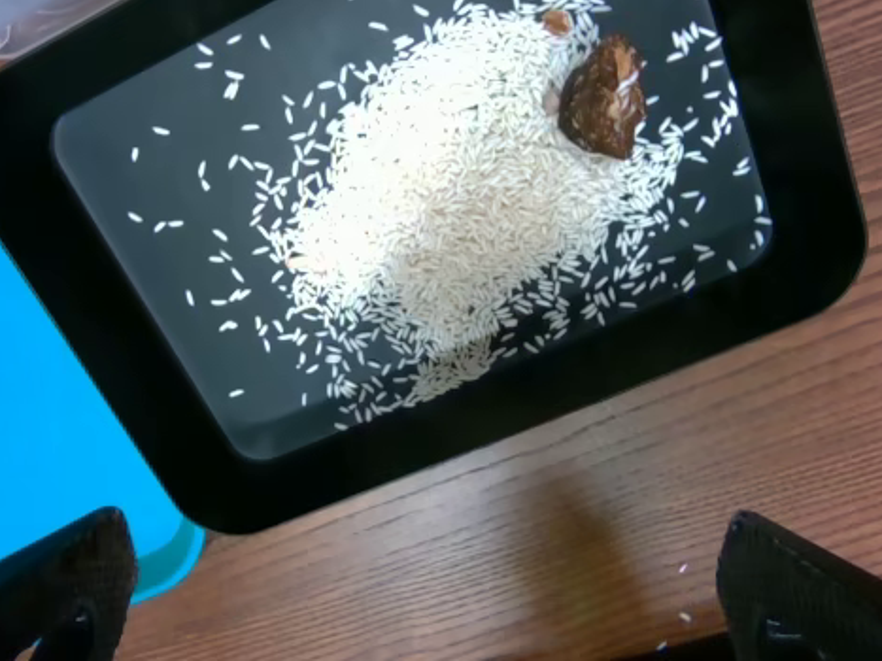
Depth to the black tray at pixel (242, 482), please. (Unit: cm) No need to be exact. ~27cm
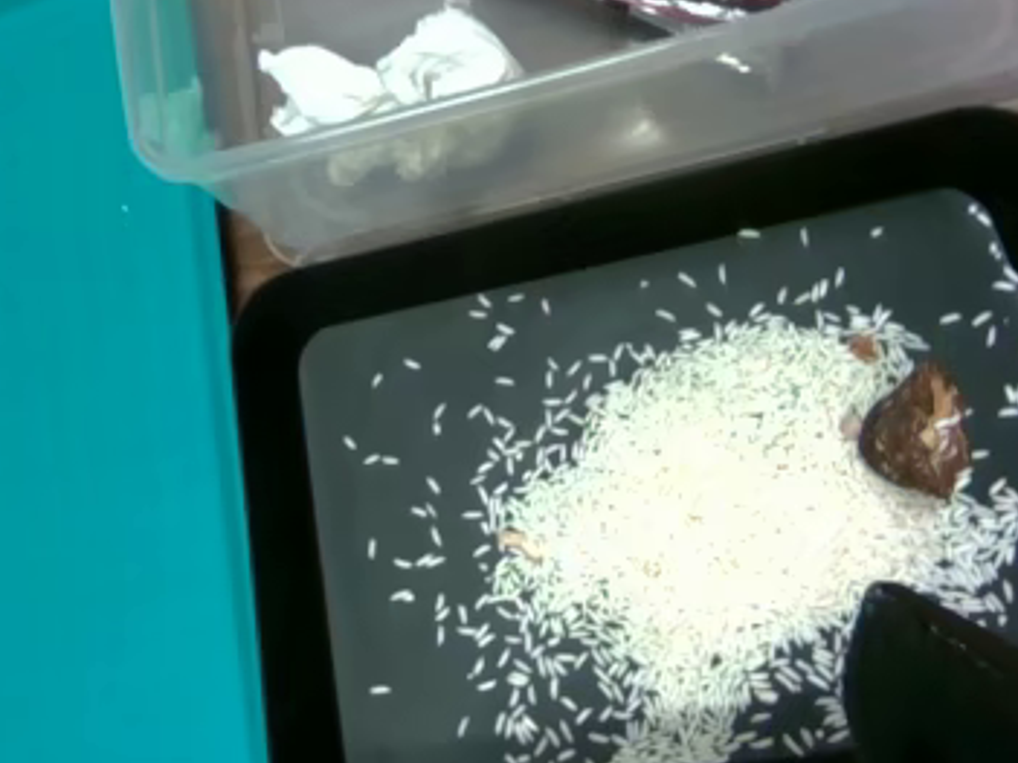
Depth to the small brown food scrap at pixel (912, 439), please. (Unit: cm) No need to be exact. ~27cm
